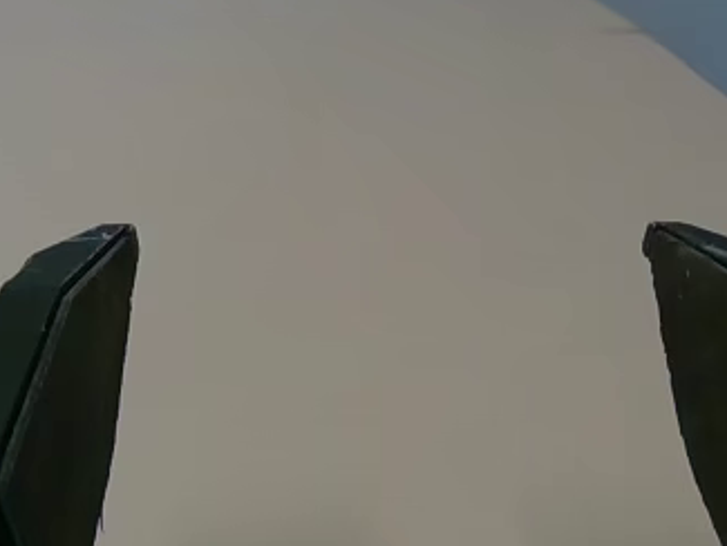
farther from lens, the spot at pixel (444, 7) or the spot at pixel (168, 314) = The spot at pixel (444, 7)
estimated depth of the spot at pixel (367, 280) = 28 cm
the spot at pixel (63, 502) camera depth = 9 cm
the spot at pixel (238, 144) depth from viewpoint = 35 cm
